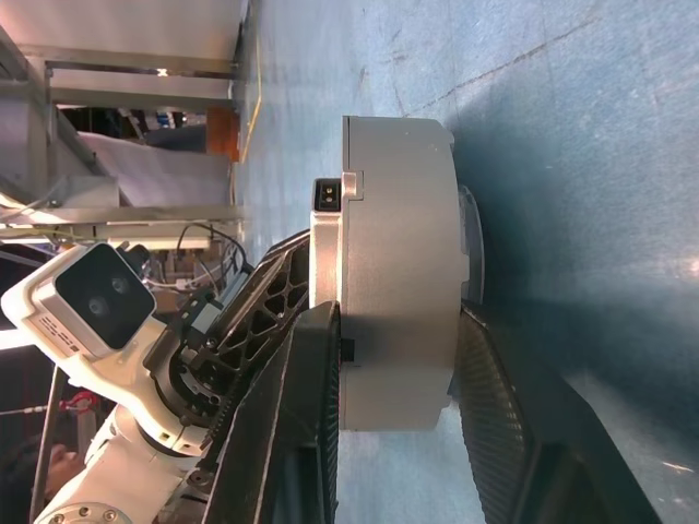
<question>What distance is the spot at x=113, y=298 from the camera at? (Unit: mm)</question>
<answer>187 millimetres.</answer>
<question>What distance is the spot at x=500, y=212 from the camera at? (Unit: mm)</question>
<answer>113 millimetres.</answer>
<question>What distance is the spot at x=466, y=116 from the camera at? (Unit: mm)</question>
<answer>128 millimetres.</answer>
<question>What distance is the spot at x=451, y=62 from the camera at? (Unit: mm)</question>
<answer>134 millimetres.</answer>
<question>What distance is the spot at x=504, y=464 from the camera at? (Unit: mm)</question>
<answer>67 millimetres.</answer>
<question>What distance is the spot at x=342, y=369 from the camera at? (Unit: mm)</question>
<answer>92 millimetres.</answer>
